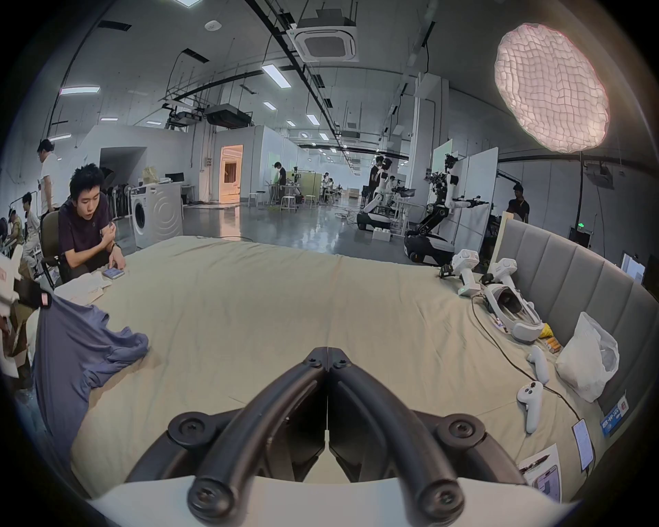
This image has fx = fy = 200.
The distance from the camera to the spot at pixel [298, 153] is 638.4cm.
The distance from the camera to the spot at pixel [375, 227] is 357.7cm.
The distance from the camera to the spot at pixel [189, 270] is 62.4cm.
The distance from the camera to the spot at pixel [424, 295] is 64.7cm.
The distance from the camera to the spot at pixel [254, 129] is 555.8cm.
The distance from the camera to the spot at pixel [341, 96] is 528.3cm.
